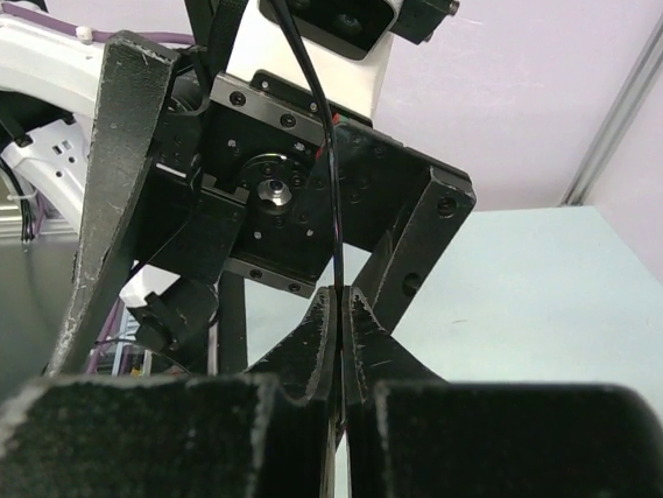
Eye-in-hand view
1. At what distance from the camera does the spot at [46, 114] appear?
0.411 m
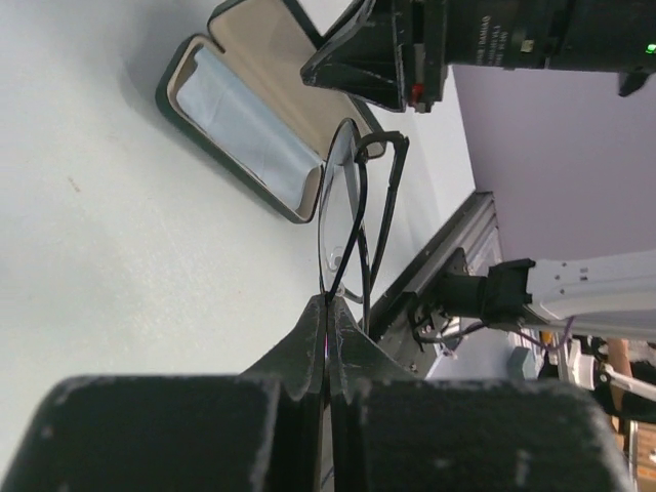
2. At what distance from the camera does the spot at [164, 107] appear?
0.271 m
